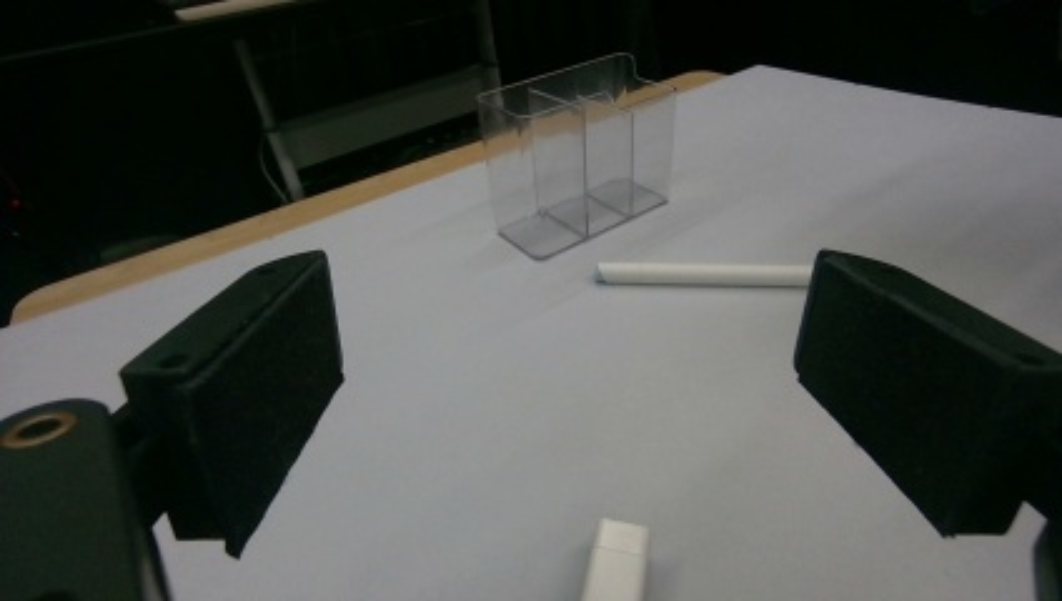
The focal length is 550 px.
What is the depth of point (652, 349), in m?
0.296
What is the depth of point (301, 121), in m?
1.666
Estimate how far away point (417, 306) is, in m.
0.349
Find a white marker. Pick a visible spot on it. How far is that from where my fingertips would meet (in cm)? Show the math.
Where the fingertips would meet: at (579, 310), depth ≈ 11.2 cm
White marker: at (617, 569), depth ≈ 18.3 cm
Forward = object depth - fingertip depth = 18.3 - 11.2 = 7.1 cm
Right of the fingertips ≈ 1.9 cm
Down from the fingertips ≈ 8.9 cm
Distance = √(forward² + right² + down²) = √(7.1² + 1.9² + 8.9²) = 11.5 cm
